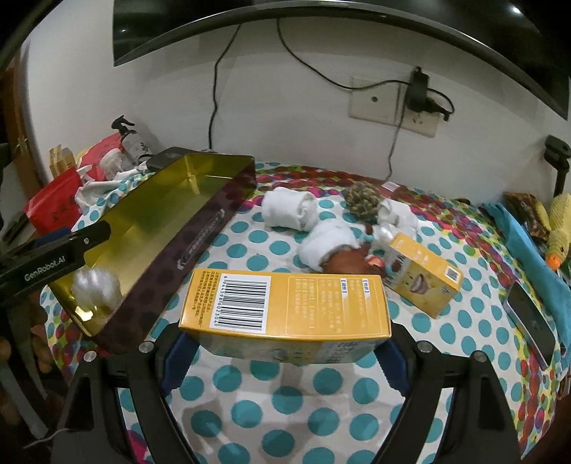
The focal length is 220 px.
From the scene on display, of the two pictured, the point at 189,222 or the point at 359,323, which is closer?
the point at 359,323

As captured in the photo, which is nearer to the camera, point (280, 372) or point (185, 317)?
point (185, 317)

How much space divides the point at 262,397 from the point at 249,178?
297 millimetres

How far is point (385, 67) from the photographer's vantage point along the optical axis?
258 millimetres

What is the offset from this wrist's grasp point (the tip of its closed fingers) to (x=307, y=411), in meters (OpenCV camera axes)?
(0.016, 0.094, 0.003)

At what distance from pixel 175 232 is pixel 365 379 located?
0.942ft

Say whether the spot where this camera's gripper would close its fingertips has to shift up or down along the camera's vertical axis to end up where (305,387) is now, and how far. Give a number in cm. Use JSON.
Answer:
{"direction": "down", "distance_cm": 7.9}

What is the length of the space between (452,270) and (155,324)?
0.978 feet

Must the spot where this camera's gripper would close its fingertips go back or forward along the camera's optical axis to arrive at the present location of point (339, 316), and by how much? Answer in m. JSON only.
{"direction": "back", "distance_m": 0.050}

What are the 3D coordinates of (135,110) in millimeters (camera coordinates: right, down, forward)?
(-424, -375, 432)

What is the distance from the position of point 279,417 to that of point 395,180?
440 millimetres

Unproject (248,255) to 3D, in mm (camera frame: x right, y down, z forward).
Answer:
(-42, 16, 255)

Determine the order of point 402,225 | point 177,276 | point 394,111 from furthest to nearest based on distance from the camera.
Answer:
point 394,111
point 402,225
point 177,276

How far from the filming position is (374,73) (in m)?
0.272

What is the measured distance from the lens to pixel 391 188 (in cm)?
31.8

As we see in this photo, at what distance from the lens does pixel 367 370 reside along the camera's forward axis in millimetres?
155

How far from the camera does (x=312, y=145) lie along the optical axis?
407 millimetres

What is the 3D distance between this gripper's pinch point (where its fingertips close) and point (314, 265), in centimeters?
8.8

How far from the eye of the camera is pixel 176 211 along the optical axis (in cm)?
31.5

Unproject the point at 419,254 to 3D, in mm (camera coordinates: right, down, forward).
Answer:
(130, 12, 184)

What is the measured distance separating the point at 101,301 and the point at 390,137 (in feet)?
1.611

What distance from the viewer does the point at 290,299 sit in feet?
0.277

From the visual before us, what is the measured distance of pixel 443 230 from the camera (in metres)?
0.289

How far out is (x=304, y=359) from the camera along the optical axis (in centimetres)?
9.9

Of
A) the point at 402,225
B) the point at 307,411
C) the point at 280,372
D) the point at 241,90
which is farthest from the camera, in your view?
the point at 241,90

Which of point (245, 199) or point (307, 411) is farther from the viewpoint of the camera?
point (245, 199)

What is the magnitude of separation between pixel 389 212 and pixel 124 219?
378 mm
